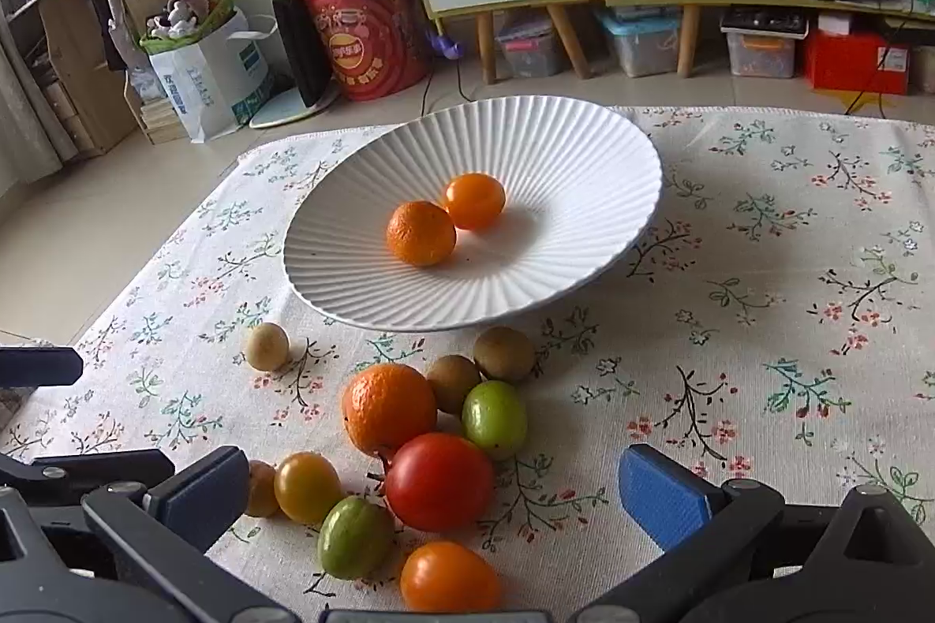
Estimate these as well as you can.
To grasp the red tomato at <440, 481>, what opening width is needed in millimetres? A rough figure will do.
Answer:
39 millimetres
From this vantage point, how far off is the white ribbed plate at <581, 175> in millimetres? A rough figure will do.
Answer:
Its depth is about 319 millimetres.
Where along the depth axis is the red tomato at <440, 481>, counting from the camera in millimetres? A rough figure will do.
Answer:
Roughly 205 millimetres.
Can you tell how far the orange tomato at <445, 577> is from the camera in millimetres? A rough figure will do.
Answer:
Close to 181 millimetres.
